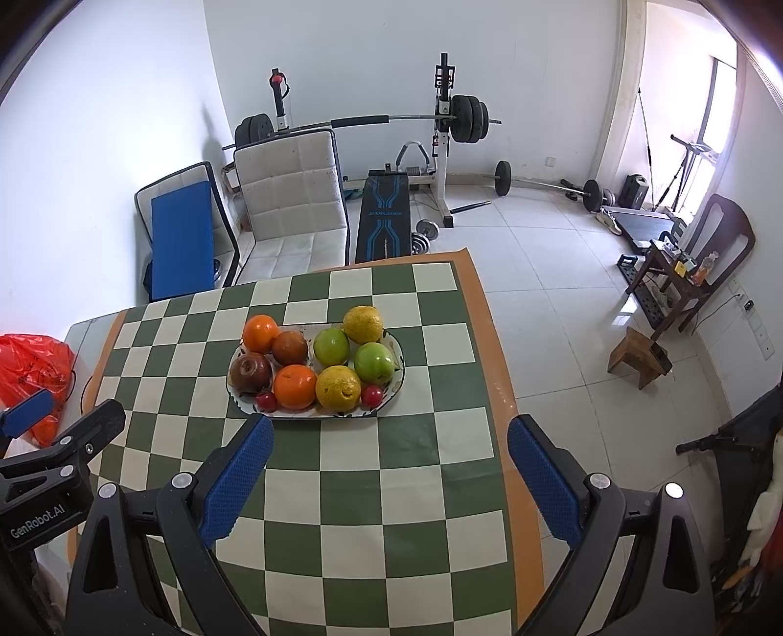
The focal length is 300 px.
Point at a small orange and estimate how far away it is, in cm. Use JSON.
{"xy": [294, 380], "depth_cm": 37.7}
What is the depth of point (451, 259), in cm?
57.7
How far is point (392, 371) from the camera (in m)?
0.395
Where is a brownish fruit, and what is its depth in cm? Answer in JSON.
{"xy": [289, 347], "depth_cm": 41.1}
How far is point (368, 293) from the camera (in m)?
0.533
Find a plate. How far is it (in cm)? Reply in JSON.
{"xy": [245, 402], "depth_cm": 39.6}
